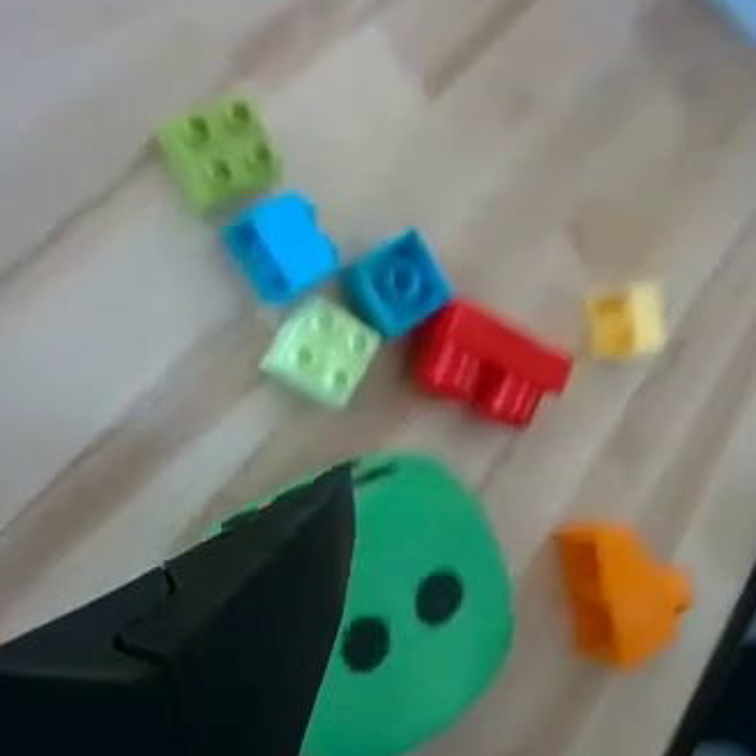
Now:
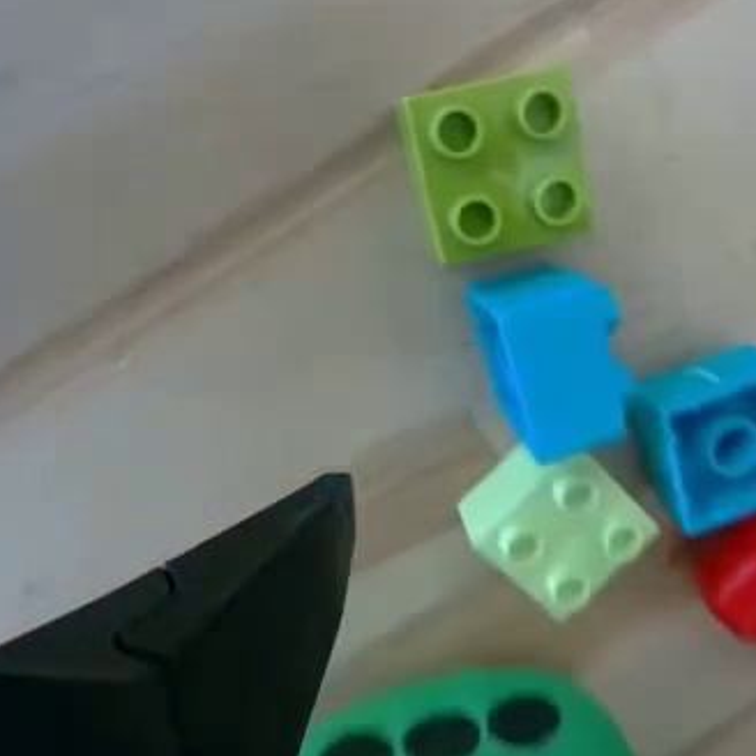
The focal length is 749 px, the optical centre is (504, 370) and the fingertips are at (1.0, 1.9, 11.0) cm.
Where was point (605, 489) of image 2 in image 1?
[340, 316]
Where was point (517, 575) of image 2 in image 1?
[306, 378]
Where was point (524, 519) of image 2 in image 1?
[300, 338]
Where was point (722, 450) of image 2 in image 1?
[398, 282]
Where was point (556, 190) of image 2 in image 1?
[259, 148]
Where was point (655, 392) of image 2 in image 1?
[353, 260]
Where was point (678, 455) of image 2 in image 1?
[375, 288]
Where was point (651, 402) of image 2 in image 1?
[351, 264]
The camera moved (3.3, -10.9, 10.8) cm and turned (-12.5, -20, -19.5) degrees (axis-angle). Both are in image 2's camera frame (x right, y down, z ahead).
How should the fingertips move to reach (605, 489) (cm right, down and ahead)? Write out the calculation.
In image 1: (340, 316)
Lens distortion: small
Without the rotation = (340, 316) rotated by (12.5, 20, 19.5) degrees = (657, 140)
Parallax in y = 140 − 489 = -349 px
Pixels from centre = 140 − 370 = -230 px
Depth = (focal length × move down − pixels from centre × move ahead) ÷ parallax = (749 × (-10.9) − (-230) × 10.8) ÷ (-349) = (-8164.1 − (-2484)) ÷ (-349) = -5680.1 ÷ (-349) = 16.3 cm
Right of the camera = (x − centre x) × depth ÷ focal length = (605 − 504) × 16.3 ÷ 749 = 2.2 cm
Down from the camera = (y − centre y) × depth ÷ focal length = (489 − 370) × 16.3 ÷ 749 = 2.6 cm
Offset = (right, down, depth) − fingertips = (2.2, 2.6, 16.3) − (1.0, 1.9, 11.0) = (1.2, 0.7, 5.3) cm
If I closed now, would that point be between the fingertips? no
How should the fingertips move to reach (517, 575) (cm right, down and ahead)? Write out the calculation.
In image 1: (306, 378)
Lens distortion: small
Without the rotation = (306, 378) rotated by (12.5, 20, 19.5) degrees = (603, 193)
Parallax in y = 193 − 575 = -382 px
Pixels from centre = 193 − 370 = -177 px
Depth = (focal length × move down − pixels from centre × move ahead) ÷ parallax = (749 × (-10.9) − (-177) × 10.8) ÷ (-382) = (-8164.1 − (-1911.6)) ÷ (-382) = -6252.5 ÷ (-382) = 16.4 cm
Right of the camera = (x − centre x) × depth ÷ focal length = (517 − 504) × 16.4 ÷ 749 = 0.3 cm
Down from the camera = (y − centre y) × depth ÷ focal length = (575 − 370) × 16.4 ÷ 749 = 4.5 cm
Offset = (right, down, depth) − fingertips = (0.3, 4.5, 16.4) − (1.0, 1.9, 11.0) = (-0.7, 2.6, 5.4) cm
If I closed now, would that point be between the fingertips? no
